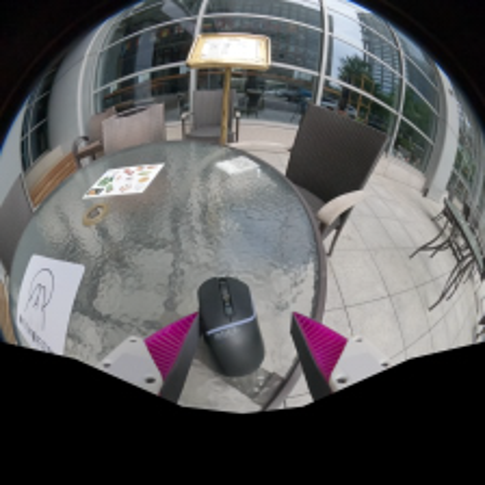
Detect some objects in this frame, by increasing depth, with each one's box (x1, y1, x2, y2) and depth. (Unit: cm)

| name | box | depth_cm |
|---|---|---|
| white paper | [82, 165, 165, 199] | 40.7 |
| white paper | [217, 156, 260, 175] | 47.4 |
| black metal chair | [286, 104, 388, 255] | 84.7 |
| brown wicker chair | [102, 104, 167, 156] | 100.7 |
| brown wicker chair | [182, 89, 240, 143] | 184.6 |
| black metal chair | [178, 93, 188, 117] | 212.3 |
| black metal chair | [247, 89, 262, 117] | 216.0 |
| black metal chair | [290, 95, 310, 126] | 216.7 |

